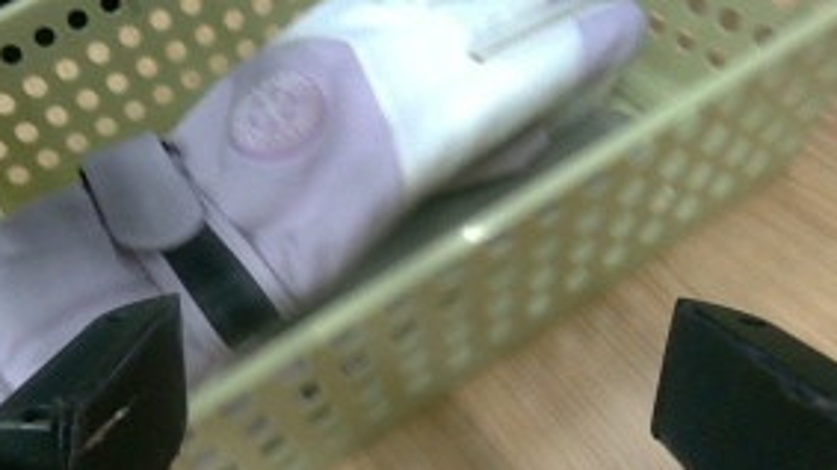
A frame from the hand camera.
**Question:** In the real world, how wide is the round embossed badge near (276, 116)?
A: 3.0 cm B: 1.5 cm
**Answer:** A

**Question:** What's the depth of the glove near (465, 42) in this frame?
A: 19.3 cm B: 13.0 cm C: 8.8 cm D: 5.9 cm
**Answer:** A

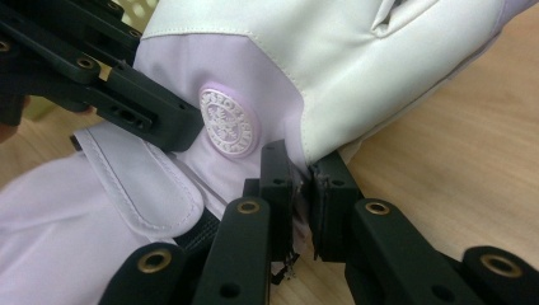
**Question:** What's the depth of the round embossed badge near (229, 121) in this frame?
A: 29.4 cm B: 9.6 cm C: 16.8 cm
**Answer:** B

